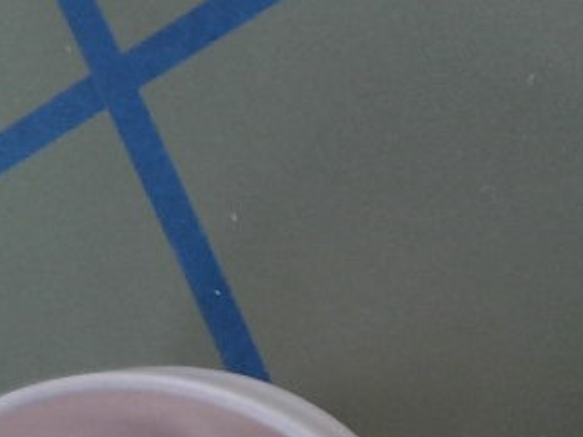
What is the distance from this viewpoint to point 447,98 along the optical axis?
0.19 m

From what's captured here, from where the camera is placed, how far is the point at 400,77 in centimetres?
19.4

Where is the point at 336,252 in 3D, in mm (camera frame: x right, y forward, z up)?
(11, 202, -8)

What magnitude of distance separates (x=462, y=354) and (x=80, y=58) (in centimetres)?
12.3

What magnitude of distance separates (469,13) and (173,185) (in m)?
0.09

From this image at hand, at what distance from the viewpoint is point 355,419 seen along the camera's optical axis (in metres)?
0.20

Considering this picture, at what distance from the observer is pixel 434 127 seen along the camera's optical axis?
0.19 meters

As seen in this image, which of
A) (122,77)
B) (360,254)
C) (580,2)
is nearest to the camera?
(580,2)

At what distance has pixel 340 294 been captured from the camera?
0.20m

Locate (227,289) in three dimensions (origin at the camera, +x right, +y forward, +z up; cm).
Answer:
(-1.6, 21.3, -1.8)

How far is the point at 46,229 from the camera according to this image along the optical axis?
0.759 ft

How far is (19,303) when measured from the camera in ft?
0.77

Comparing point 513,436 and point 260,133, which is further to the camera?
point 260,133

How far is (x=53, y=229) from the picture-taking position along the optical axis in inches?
9.08

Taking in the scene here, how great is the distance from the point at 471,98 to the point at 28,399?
0.391 ft

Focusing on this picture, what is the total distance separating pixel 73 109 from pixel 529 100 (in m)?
0.12

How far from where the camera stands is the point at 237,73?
210 mm

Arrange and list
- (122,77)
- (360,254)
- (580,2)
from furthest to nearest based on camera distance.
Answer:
(122,77), (360,254), (580,2)

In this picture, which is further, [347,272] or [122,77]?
[122,77]

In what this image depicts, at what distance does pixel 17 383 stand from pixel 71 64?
0.287ft

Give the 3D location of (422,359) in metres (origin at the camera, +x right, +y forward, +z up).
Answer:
(0.031, 0.195, -0.033)

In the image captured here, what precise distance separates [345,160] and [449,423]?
6.7 cm
